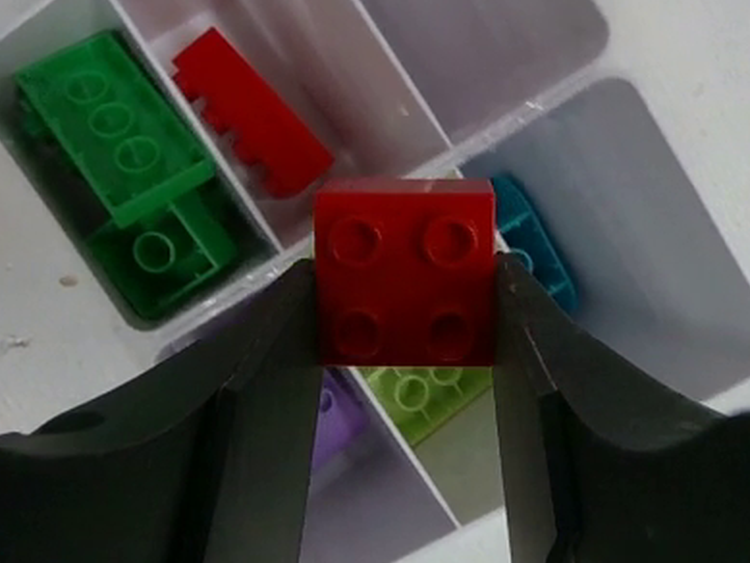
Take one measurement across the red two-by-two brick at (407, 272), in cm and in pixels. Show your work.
Physical span ≈ 3.1 cm
Endpoints: (317, 272), (494, 272)
Span in pixels = 494 − 317 = 177 px
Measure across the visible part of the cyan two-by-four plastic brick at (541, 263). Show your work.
Physical span ≈ 5.8 cm
Endpoints: (492, 180), (570, 311)
Span in pixels = √((570 − 492)² + (311 − 180)²) = 152 px
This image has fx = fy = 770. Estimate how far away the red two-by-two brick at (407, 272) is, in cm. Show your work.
Depth = focal length × physical span ÷ span in pixels = 770 × 3.1 ÷ 177 = 13.5 cm
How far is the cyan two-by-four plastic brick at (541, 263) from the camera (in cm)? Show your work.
Depth = focal length × physical span ÷ span in pixels = 770 × 5.8 ÷ 152 = 29.4 cm
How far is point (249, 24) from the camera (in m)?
0.30
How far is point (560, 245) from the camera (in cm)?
29.1
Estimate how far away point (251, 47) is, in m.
0.30
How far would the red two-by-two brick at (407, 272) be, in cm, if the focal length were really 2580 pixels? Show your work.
Depth = focal length × physical span ÷ span in pixels = 2580 × 3.1 ÷ 177 = 45.2 cm
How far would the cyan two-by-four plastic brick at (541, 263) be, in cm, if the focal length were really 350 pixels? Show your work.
Depth = focal length × physical span ÷ span in pixels = 350 × 5.8 ÷ 152 = 13.4 cm
